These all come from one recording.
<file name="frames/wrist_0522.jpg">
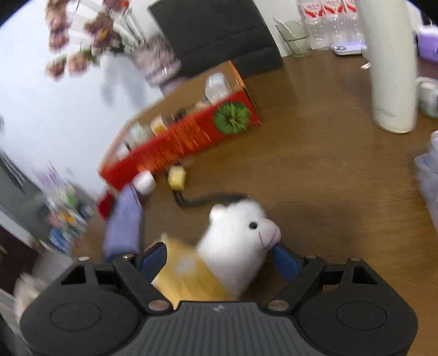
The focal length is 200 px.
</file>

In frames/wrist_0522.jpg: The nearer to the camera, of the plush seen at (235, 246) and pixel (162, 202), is the plush seen at (235, 246).
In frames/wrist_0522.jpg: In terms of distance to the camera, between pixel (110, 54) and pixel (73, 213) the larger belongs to pixel (73, 213).
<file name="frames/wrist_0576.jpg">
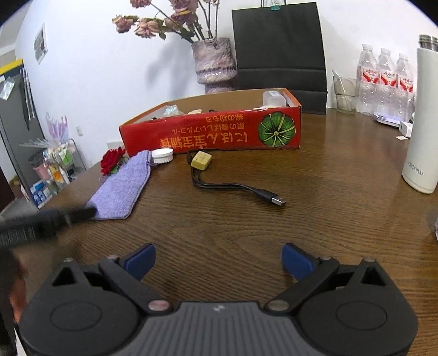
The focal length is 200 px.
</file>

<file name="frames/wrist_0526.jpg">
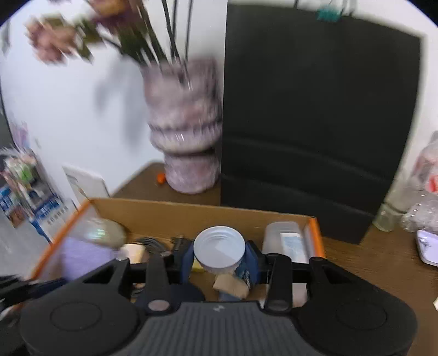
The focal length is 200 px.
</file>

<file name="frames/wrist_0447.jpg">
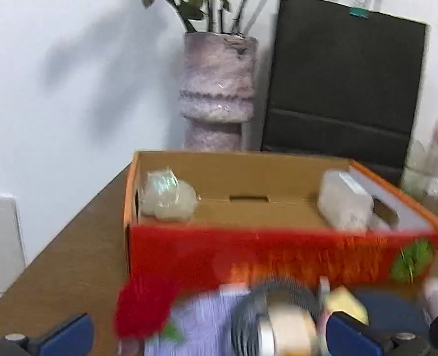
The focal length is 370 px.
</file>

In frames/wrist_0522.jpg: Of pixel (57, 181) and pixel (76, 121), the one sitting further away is pixel (57, 181).
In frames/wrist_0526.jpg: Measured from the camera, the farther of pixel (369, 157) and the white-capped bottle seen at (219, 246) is pixel (369, 157).
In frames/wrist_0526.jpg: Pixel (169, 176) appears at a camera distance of 38.3 cm.
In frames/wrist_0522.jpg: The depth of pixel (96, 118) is 83.7 cm.
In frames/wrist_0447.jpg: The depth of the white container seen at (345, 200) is 43.6 cm.
